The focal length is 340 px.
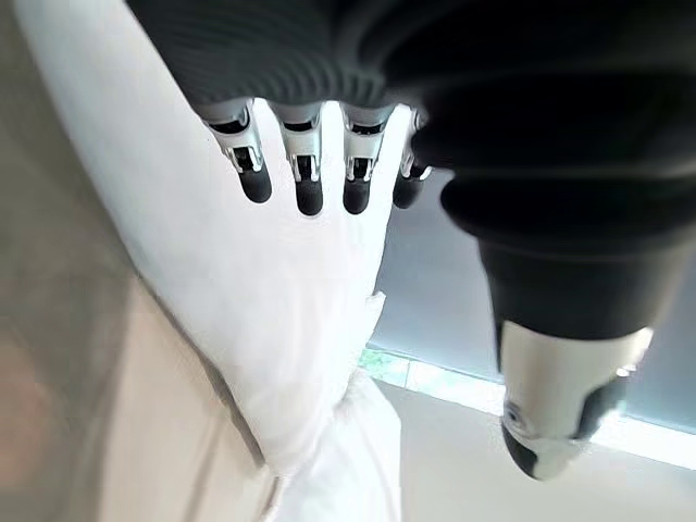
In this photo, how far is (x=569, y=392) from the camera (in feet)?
0.272

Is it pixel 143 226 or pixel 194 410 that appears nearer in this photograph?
pixel 143 226

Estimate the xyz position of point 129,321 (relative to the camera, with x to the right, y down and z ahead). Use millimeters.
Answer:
(-145, 26, 219)

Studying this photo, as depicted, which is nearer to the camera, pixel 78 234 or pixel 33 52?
pixel 33 52

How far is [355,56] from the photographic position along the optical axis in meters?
0.061

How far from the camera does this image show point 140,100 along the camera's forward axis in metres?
0.165

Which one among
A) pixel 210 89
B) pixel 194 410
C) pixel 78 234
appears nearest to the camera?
pixel 210 89

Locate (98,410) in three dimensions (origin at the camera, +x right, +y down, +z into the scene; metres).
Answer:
(-0.161, 0.081, 0.213)

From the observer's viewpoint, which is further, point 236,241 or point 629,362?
point 236,241

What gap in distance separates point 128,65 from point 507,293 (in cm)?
18.9

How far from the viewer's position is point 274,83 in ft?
0.244

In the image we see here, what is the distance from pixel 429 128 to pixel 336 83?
0.073 ft

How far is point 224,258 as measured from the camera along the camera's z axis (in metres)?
0.221

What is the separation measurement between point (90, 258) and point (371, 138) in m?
0.178

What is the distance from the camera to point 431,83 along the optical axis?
0.058 m

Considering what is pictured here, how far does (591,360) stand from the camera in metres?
0.075

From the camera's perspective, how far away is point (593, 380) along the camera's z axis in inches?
3.09

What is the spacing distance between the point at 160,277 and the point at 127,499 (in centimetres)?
16.1

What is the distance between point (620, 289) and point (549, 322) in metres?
0.015

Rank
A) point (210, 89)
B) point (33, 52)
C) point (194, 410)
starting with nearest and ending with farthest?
point (210, 89)
point (33, 52)
point (194, 410)

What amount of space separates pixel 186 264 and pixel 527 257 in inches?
7.95

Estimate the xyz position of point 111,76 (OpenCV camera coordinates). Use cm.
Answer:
(-11.3, -9.4, 15.7)

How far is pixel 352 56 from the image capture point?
0.202 feet
